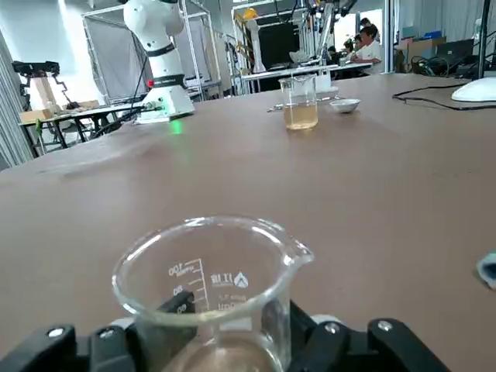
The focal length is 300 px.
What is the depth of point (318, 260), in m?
0.208
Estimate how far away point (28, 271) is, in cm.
25.0
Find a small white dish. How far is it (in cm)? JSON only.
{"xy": [343, 106], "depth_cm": 69.2}
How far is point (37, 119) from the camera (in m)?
2.833
